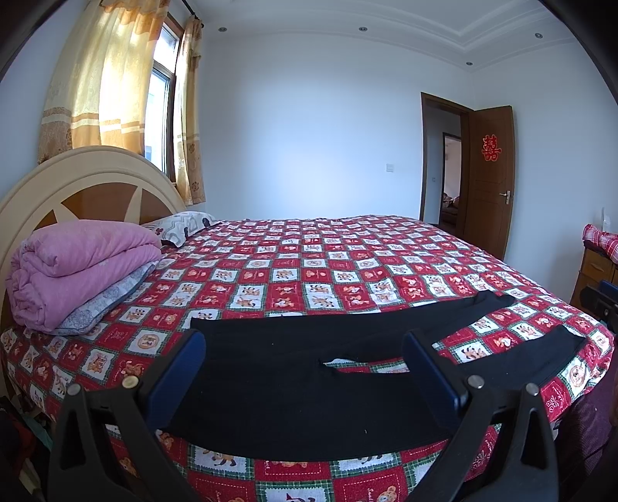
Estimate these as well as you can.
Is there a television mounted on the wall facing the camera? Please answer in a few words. No, there is not.
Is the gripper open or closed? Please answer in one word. Open
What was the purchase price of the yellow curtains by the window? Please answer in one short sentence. The price of the curtains cannot be determined from the photo.
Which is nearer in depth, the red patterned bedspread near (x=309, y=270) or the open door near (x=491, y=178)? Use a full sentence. Looking at the red patterned bedspread near (x=309, y=270) and the open door near (x=491, y=178), the camera sits closer to the red patterned bedspread.
